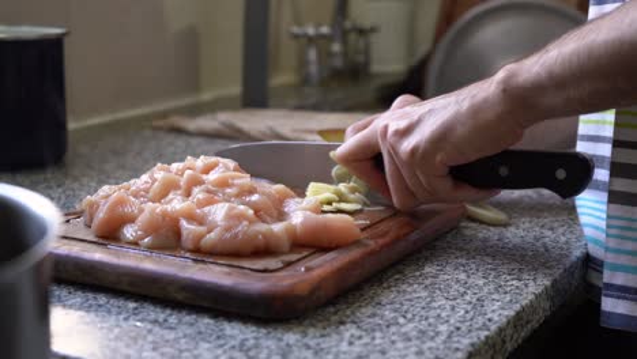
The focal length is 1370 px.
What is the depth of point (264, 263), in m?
1.000
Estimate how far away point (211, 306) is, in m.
0.963
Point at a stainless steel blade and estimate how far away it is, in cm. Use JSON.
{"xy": [285, 161], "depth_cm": 124.3}
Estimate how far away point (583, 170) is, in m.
1.087
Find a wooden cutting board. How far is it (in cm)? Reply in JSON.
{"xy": [248, 275], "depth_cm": 97.6}
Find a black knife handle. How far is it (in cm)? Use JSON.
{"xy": [530, 172], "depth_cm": 110.3}
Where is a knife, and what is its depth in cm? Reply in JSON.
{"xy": [474, 174], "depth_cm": 111.1}
